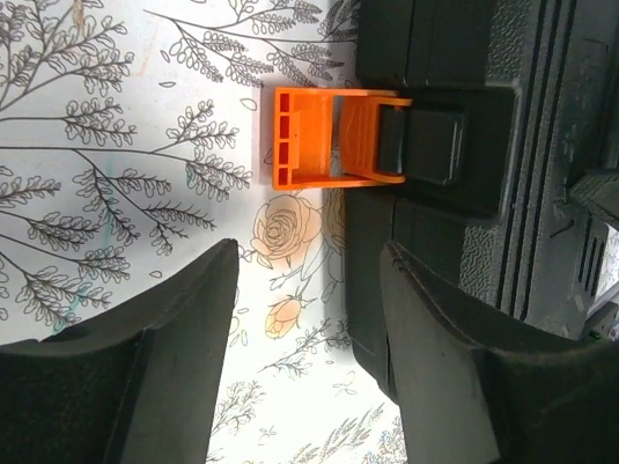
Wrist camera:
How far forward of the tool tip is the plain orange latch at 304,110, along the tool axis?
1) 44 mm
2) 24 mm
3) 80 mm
1
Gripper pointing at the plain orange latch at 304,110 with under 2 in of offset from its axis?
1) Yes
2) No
1
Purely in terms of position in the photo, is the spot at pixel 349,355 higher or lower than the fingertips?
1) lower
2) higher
1
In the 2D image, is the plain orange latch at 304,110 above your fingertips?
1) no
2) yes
2
